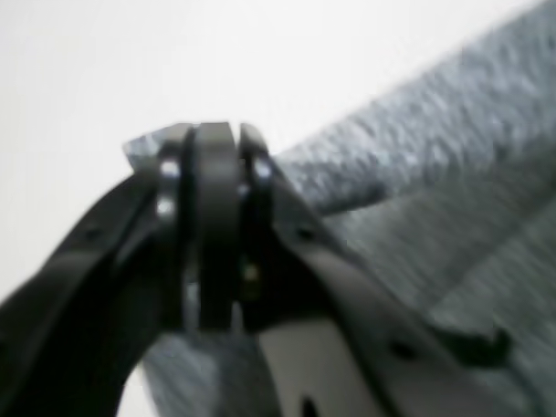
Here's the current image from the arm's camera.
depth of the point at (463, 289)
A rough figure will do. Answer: about 224 millimeters
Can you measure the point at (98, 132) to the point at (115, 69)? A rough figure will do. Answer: about 43 millimeters
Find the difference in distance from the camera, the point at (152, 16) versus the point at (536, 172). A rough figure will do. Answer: about 90 millimeters
